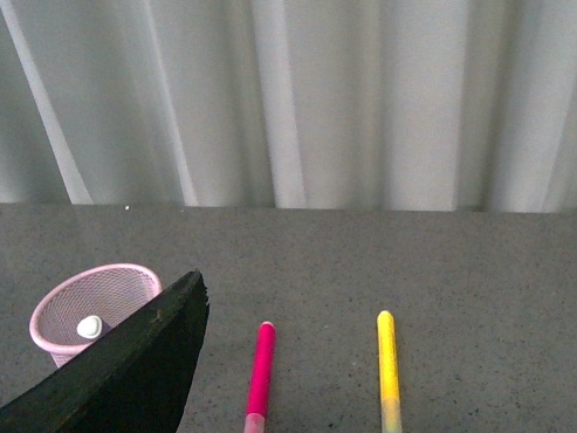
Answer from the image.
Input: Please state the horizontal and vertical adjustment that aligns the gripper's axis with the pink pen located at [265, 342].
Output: 91 mm to the left and 278 mm down
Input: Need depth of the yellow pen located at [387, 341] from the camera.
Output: Roughly 430 mm
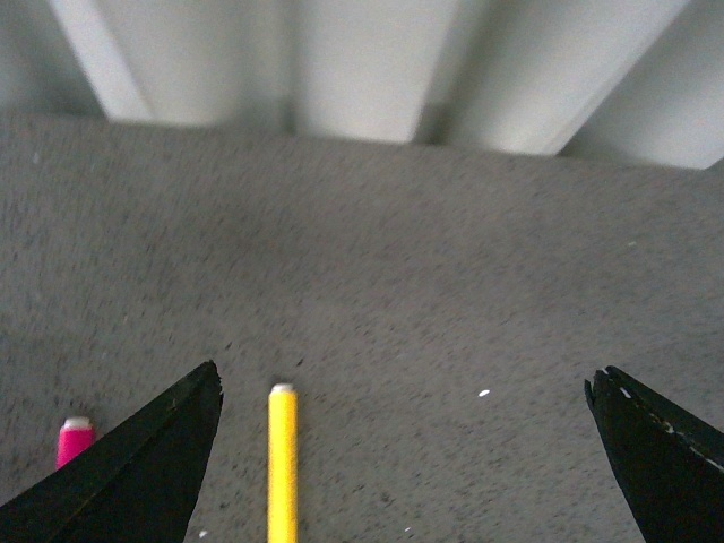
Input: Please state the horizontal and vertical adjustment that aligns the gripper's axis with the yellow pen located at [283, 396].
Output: 59 mm to the left and 143 mm down
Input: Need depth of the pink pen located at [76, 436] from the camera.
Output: Roughly 265 mm
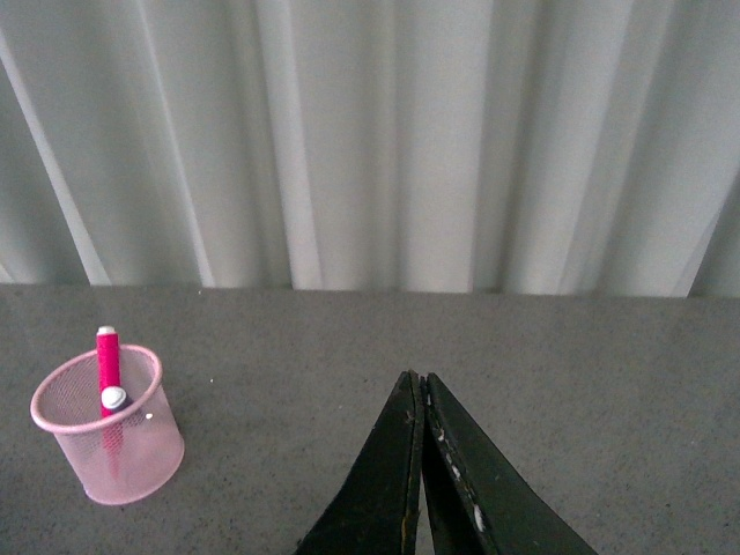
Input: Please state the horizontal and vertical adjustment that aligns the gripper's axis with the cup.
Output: 192 mm to the left and 212 mm down
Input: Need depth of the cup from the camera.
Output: Roughly 341 mm
